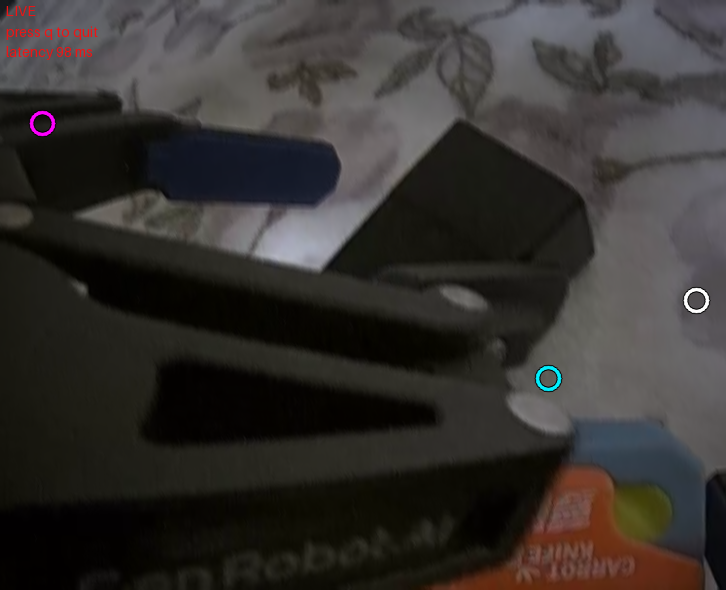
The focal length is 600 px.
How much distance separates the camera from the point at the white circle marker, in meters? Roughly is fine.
approx. 0.13 m
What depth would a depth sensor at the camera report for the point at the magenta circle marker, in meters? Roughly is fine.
approx. 0.10 m
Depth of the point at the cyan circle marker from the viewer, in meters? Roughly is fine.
approx. 0.13 m
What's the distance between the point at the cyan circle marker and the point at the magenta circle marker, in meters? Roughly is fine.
approx. 0.12 m
